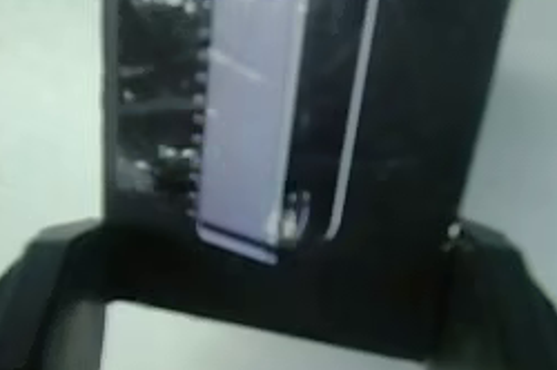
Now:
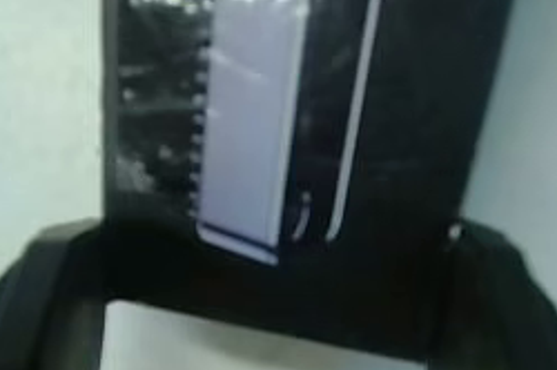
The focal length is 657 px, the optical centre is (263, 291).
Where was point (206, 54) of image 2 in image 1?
moved
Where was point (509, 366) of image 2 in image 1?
on the gripper
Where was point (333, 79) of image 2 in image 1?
moved
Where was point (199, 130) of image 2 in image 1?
moved
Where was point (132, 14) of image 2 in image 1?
on the gripper
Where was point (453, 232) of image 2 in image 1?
on the gripper
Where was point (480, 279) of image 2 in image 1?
on the gripper
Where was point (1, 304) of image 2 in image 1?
on the gripper
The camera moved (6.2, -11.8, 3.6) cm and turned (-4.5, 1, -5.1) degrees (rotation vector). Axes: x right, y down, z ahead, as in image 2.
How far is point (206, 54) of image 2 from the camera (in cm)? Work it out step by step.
Match in image 1: it moved, so can't triangulate
Depth ~ 9.6 cm
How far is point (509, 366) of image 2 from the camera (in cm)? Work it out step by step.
Match in image 1: it moves with the camera, so can't triangulate
Depth ~ 7.8 cm
